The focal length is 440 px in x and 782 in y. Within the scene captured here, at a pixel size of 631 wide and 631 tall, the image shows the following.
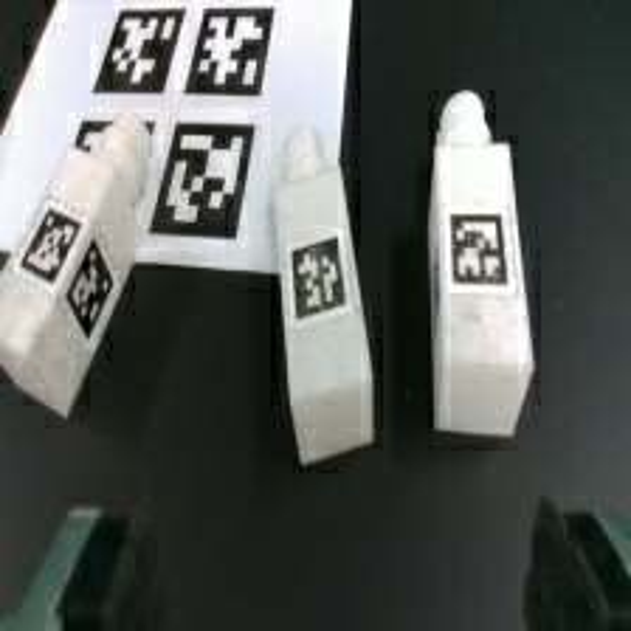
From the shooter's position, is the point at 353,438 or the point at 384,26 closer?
the point at 353,438

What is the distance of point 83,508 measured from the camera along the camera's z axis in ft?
0.615

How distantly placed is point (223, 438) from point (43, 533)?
0.077 metres

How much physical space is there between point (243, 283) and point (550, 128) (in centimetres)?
16.5

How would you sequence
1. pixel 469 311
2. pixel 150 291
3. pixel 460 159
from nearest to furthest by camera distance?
pixel 469 311 → pixel 460 159 → pixel 150 291

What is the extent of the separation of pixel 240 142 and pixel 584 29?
20.0 centimetres

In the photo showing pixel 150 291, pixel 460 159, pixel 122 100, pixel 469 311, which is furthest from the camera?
pixel 122 100

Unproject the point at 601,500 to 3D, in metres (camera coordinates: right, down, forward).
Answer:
(0.106, 0.040, 0.168)

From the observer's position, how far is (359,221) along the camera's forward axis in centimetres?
22.4

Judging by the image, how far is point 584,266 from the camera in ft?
0.665

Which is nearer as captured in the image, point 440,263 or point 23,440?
point 440,263

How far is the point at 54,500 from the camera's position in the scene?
7.48 inches

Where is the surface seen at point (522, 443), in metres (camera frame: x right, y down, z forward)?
(0.081, 0.030, 0.178)

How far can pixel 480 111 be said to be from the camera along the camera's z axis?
208 millimetres

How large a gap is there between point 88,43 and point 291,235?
196 mm

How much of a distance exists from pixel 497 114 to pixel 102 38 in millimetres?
249

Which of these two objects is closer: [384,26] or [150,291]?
[150,291]

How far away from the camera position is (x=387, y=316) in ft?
0.668

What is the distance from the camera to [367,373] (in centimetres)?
16.1

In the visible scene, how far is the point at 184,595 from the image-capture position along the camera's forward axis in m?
0.171

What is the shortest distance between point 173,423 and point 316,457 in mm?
65

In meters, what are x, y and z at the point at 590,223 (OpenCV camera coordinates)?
(0.127, -0.023, 0.210)

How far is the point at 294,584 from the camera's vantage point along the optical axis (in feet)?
0.553
